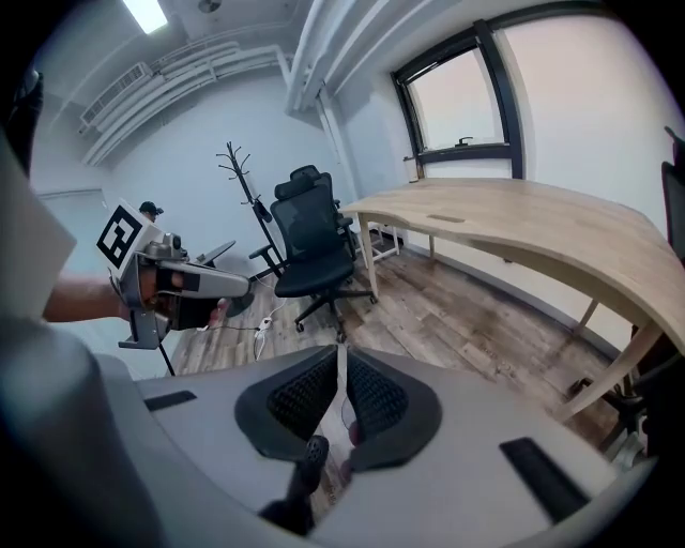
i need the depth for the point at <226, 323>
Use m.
1.64 meters
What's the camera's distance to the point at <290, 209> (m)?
1.24 meters
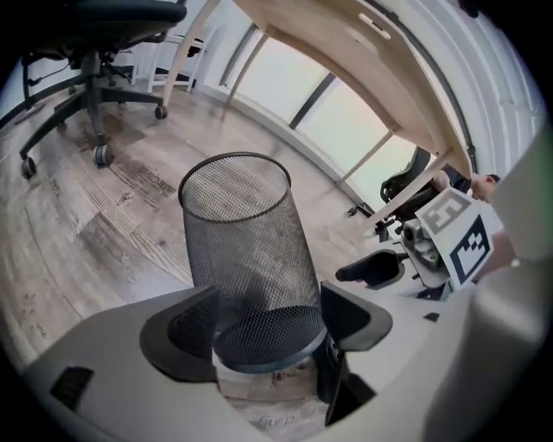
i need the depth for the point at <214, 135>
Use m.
0.55 meters
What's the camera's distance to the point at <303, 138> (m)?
1.15 meters
